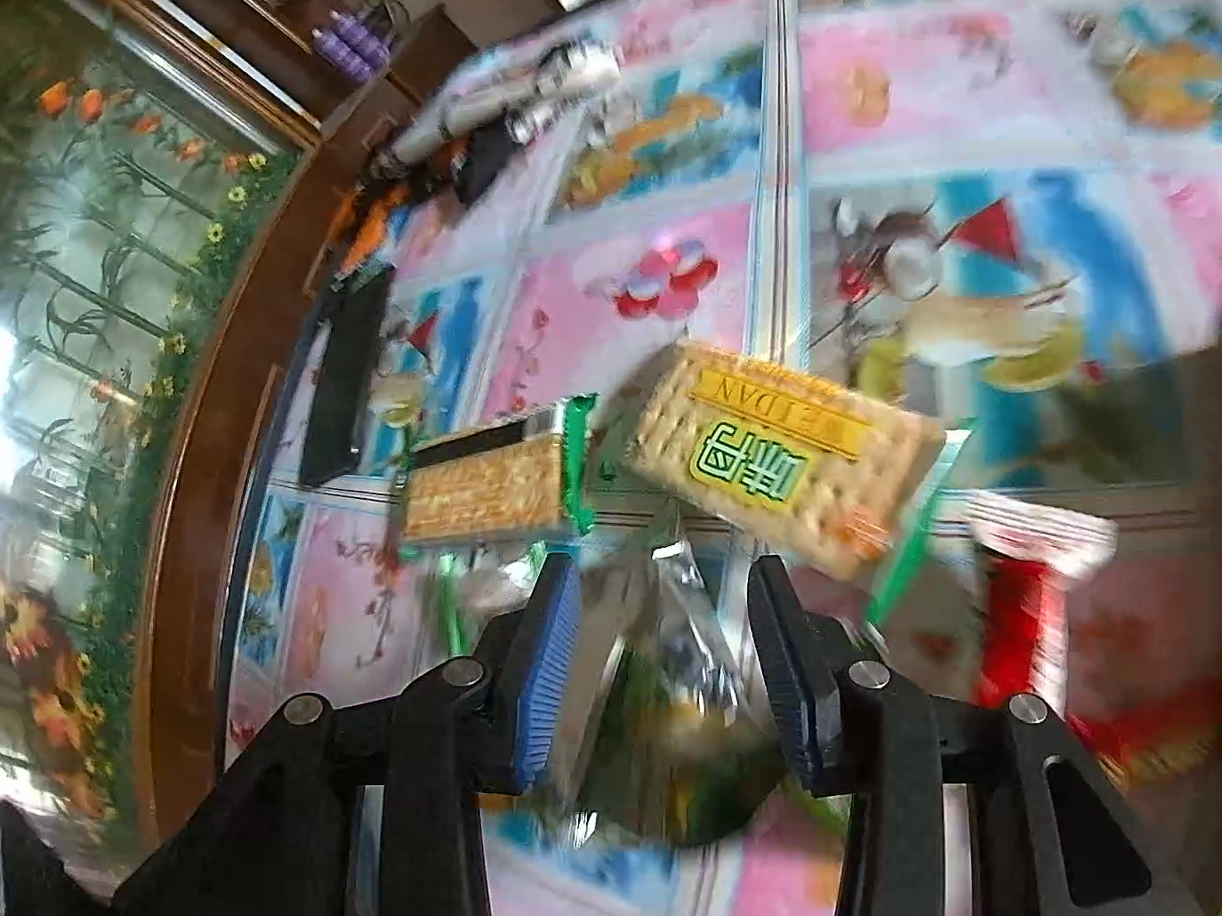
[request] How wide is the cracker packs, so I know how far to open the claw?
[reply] 48 mm
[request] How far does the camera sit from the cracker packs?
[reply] 145 mm
